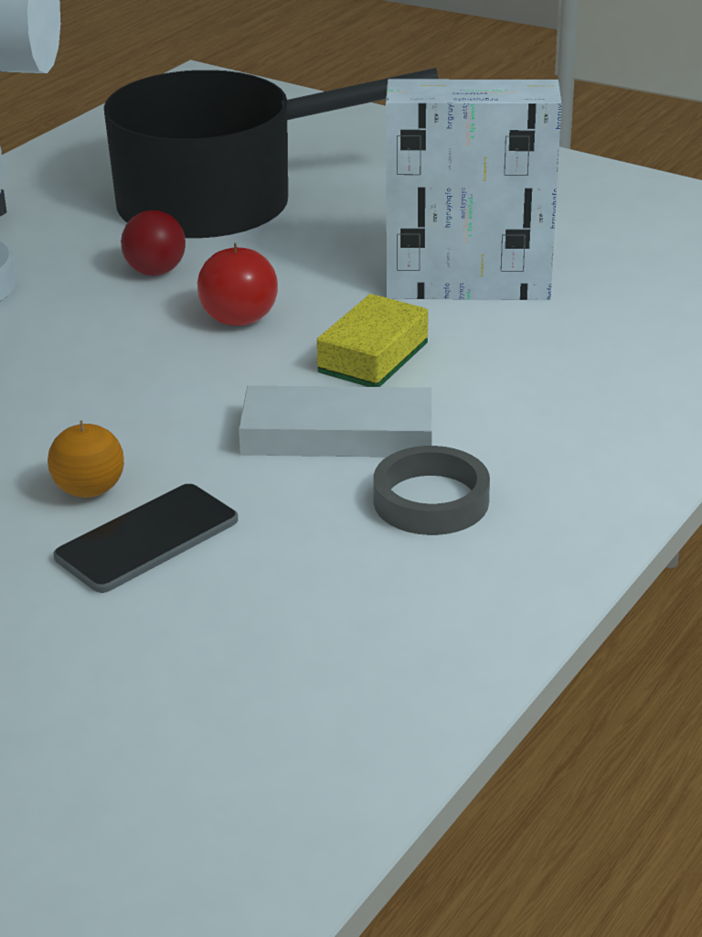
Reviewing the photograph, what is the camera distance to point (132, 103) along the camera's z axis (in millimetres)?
1949

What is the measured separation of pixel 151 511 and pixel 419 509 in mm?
223

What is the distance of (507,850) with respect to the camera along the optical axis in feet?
7.550

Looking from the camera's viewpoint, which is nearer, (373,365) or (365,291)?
(373,365)

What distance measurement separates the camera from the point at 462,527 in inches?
55.76

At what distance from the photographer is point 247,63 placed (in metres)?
4.717

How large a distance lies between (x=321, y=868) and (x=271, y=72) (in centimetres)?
378.9

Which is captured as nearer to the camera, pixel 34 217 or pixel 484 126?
pixel 484 126

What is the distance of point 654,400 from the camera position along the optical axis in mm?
1581

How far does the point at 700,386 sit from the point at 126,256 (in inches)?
23.51

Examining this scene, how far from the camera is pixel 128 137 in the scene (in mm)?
1830

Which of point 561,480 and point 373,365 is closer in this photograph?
point 561,480

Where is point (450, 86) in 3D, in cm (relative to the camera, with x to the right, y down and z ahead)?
(9.5, -36.7, 166.3)

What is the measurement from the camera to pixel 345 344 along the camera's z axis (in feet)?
5.243

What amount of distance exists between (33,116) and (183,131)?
2556 millimetres

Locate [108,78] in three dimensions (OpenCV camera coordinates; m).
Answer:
(-0.651, -1.046, 4.643)

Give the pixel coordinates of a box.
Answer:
(335, 420)

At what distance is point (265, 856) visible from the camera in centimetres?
112.2
